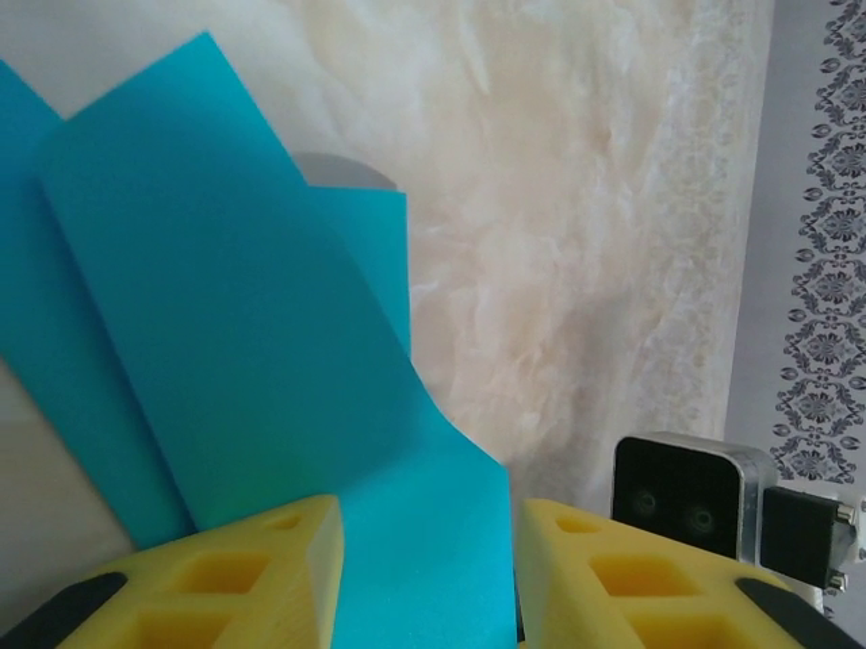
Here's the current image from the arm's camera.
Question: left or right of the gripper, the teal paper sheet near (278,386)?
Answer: left

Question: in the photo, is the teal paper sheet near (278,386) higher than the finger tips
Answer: yes

